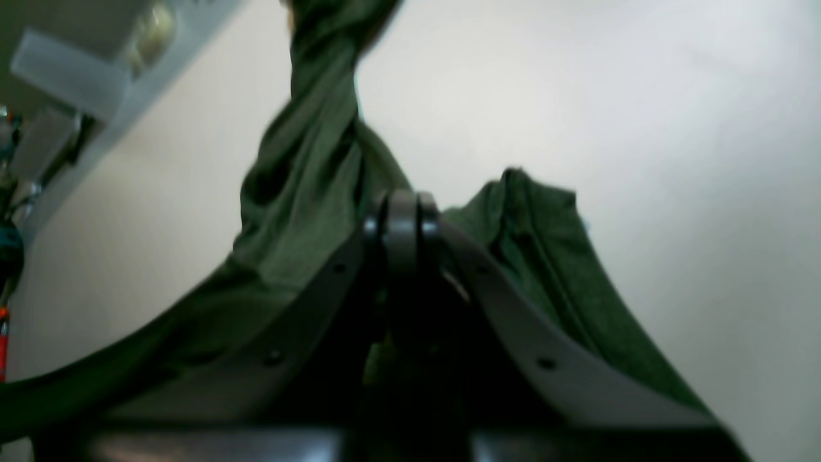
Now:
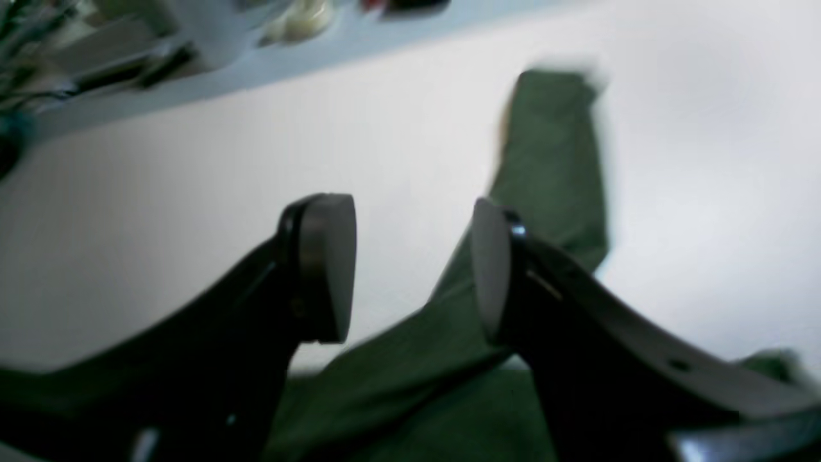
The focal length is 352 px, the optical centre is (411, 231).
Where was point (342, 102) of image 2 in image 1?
[192, 102]
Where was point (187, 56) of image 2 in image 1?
[91, 120]
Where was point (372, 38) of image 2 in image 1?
[206, 24]
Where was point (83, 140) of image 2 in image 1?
[51, 227]
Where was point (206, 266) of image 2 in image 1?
[137, 292]
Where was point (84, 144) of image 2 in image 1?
[52, 230]
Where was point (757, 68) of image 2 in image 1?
out of view
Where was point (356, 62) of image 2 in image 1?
[198, 56]
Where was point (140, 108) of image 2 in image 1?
[76, 181]
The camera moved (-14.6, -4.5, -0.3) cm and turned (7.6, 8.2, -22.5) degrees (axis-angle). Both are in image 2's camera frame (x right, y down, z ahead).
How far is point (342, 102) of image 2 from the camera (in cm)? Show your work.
Same point in image 1: (192, 102)
Lens distortion: small
Corrected for the turn = (192, 102) rotated by (-7.6, -8.2, 22.5) degrees = (194, 58)
Disparity in x = 194 - 342 = -148 px
Pixels from centre = 194 - 411 = -217 px
Depth = (focal length * move right - pixels from centre * move ahead) / disparity = (352 * (-14.6) - (-217) * (-0.3)) / (-148) = (-5139.2 - 65.1) / (-148) = -5204.3 / (-148) = 35.2 cm
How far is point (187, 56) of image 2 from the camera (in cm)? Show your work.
Same point in image 1: (91, 120)
Lens distortion: small
Corrected for the turn = (91, 120) rotated by (-7.6, -8.2, 22.5) degrees = (78, 25)
Disparity in x = 78 - 187 = -109 px
Pixels from centre = 78 - 411 = -333 px
Depth = (focal length * move right - pixels from centre * move ahead) / disparity = (352 * (-14.6) - (-333) * (-0.3)) / (-109) = (-5139.2 - 99.9) / (-109) = -5239.1 / (-109) = 48.1 cm
